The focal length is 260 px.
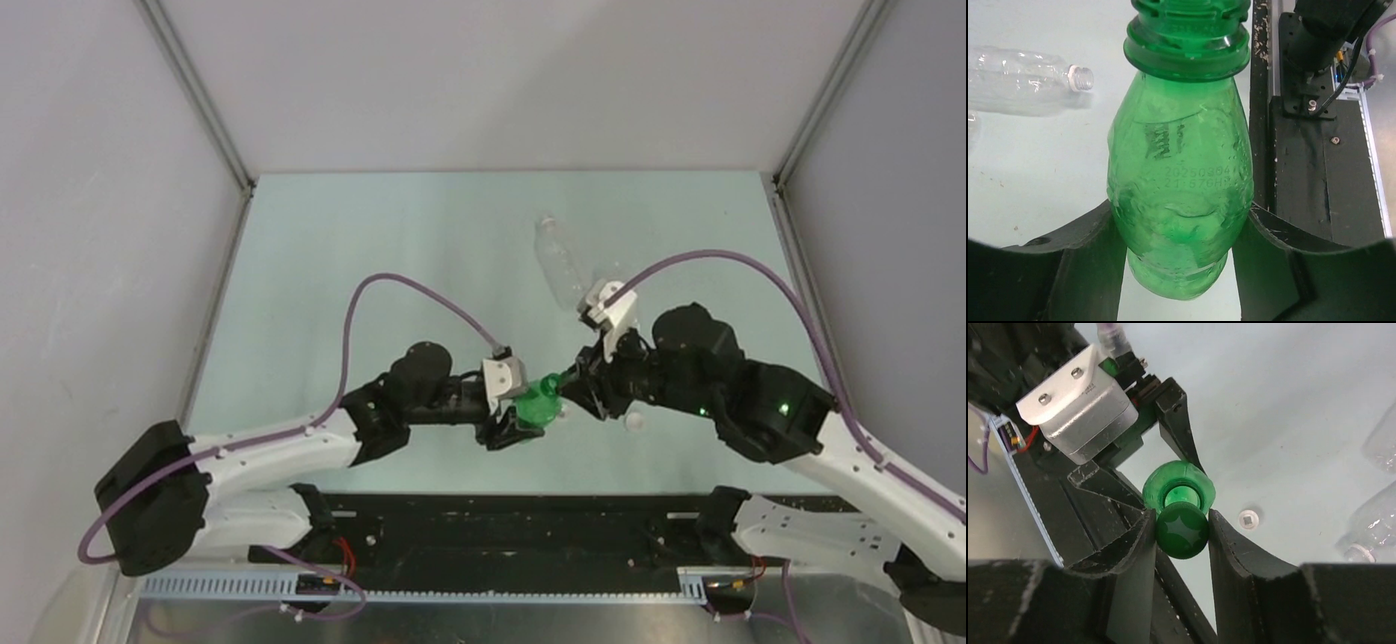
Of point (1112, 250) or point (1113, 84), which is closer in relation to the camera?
point (1112, 250)

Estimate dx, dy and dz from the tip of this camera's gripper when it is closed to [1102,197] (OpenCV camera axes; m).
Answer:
(-0.091, 0.022, 0.147)

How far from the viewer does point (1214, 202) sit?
0.293 ft

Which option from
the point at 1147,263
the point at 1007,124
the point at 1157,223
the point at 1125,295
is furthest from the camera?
the point at 1007,124

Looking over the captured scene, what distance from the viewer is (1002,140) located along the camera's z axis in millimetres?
323

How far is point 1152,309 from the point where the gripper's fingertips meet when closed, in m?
0.164

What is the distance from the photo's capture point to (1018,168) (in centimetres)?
30.8

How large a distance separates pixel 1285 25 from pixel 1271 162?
0.773ft

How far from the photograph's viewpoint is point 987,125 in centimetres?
33.1

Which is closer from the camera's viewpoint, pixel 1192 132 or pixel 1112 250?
pixel 1192 132

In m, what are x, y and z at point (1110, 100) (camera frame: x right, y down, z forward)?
(-0.099, -0.084, 0.352)

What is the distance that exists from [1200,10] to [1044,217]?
28.9 centimetres

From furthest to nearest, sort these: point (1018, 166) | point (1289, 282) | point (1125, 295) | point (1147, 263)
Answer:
point (1018, 166), point (1125, 295), point (1147, 263), point (1289, 282)

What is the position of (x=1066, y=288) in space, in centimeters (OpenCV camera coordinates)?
(-2.8, 3.0, 6.2)

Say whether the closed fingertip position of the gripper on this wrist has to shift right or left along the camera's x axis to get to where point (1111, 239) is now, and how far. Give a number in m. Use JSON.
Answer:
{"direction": "left", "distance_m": 0.026}

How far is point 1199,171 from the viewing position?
83mm

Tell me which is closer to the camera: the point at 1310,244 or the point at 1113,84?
the point at 1310,244

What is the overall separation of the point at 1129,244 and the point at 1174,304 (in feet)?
0.586

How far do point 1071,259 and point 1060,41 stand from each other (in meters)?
0.422

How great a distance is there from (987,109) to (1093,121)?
0.142 m

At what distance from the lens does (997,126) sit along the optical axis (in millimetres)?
331

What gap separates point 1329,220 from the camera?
0.944 feet

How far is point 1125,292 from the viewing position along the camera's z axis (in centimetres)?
25.7

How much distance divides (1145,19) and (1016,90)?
35.5cm

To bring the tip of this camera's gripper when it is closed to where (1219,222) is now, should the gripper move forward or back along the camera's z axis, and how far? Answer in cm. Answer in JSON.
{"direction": "back", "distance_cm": 5.5}

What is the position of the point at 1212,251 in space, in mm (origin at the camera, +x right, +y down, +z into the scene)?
(11, 36, 104)

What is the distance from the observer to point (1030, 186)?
29.9cm
